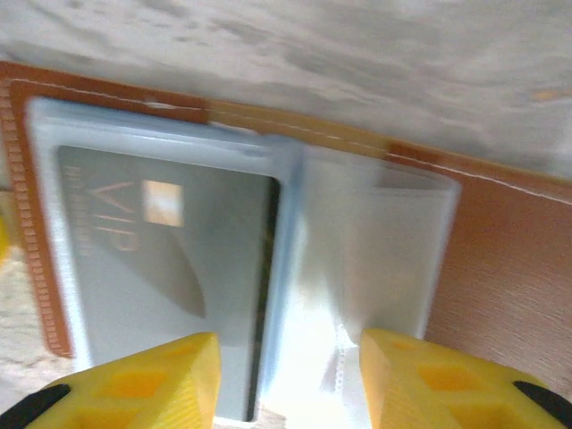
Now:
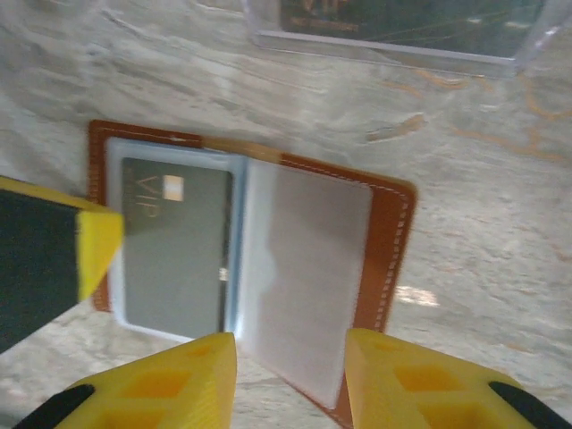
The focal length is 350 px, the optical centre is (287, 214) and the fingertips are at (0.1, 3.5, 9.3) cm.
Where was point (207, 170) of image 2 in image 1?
[230, 173]
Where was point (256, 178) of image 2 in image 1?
[313, 181]
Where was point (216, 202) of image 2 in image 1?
[248, 230]
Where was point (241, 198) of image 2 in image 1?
[290, 222]
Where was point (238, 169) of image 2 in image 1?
[287, 171]
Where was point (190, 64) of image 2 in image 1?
out of view
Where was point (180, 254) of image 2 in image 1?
[182, 308]
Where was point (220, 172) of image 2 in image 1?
[255, 177]
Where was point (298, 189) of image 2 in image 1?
[396, 201]
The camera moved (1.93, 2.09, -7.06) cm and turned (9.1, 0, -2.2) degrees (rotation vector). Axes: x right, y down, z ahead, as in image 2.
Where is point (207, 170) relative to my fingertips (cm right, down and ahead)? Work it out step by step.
Same point in image 1: (230, 173)
Lens distortion: small
Without the rotation = (230, 173) rotated by (-9.1, 0, 2.2) degrees = (231, 227)
Parallax in y = 227 − 170 = 57 px
Pixels from centre = 227 − 214 = 13 px
Depth = (focal length × move down − pixels from centre × move ahead) / parallax = (350 × 2.09 − 13 × (-7.06)) / 57 = (731.5 − (-91.78)) / 57 = 823.28 / 57 = 14.4 cm
Right of the camera = (x − centre x) × depth / focal length = (207 − 287) × 14.4 / 350 = -3.3 cm
Down from the camera = (y − centre y) × depth / focal length = (170 − 214) × 14.4 / 350 = -1.8 cm
Offset = (right, down, depth) − fingertips = (-3.3, -1.8, 14.4) − (0.1, 3.5, 9.3) = (-3.4, -5.3, 5.1) cm
Between the fingers? no
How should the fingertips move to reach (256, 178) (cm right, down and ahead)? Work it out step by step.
Same point in image 1: (313, 181)
Lens distortion: small
Without the rotation = (313, 181) rotated by (-9.1, 0, 2.2) degrees = (313, 238)
Parallax in y = 238 − 178 = 60 px
Pixels from centre = 238 − 214 = 24 px
Depth = (focal length × move down − pixels from centre × move ahead) / parallax = (350 × 2.09 − 24 × (-7.06)) / 60 = (731.5 − (-169.44)) / 60 = 900.94 / 60 = 15.0 cm
Right of the camera = (x − centre x) × depth / focal length = (256 − 287) × 15.0 / 350 = -1.3 cm
Down from the camera = (y − centre y) × depth / focal length = (178 − 214) × 15.0 / 350 = -1.5 cm
Offset = (right, down, depth) − fingertips = (-1.3, -1.5, 15.0) − (0.1, 3.5, 9.3) = (-1.4, -5.0, 5.7) cm
Between the fingers? no
